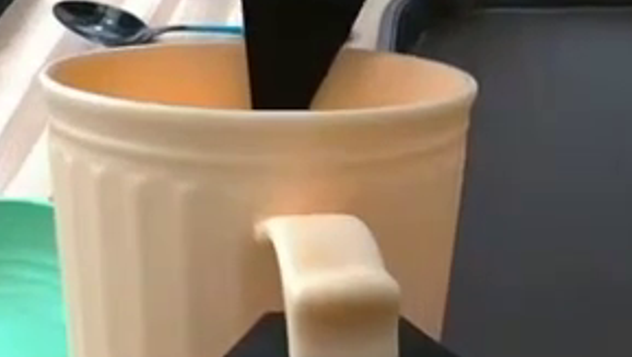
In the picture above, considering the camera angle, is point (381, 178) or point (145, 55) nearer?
point (381, 178)

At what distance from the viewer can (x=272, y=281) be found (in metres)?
0.11

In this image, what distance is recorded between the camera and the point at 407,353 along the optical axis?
8.9 centimetres

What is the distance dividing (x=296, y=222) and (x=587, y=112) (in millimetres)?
322

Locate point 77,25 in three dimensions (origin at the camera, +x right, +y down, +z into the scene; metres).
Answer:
(-0.160, -0.102, 0.475)

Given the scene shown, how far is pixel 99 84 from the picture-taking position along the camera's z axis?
15.2 centimetres

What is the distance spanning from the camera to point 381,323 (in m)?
0.09

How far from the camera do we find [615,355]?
0.915 ft

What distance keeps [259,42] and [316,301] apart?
9.5 cm

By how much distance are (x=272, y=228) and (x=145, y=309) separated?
1.10 inches

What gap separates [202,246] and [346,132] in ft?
0.09

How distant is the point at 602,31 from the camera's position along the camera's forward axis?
0.44 metres

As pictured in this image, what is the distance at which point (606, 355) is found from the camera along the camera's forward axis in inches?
11.00

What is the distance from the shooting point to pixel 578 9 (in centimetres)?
45.7

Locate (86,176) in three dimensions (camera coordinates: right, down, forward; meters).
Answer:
(-0.037, 0.000, 0.113)

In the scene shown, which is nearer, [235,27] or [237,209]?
[237,209]

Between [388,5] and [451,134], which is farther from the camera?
[388,5]
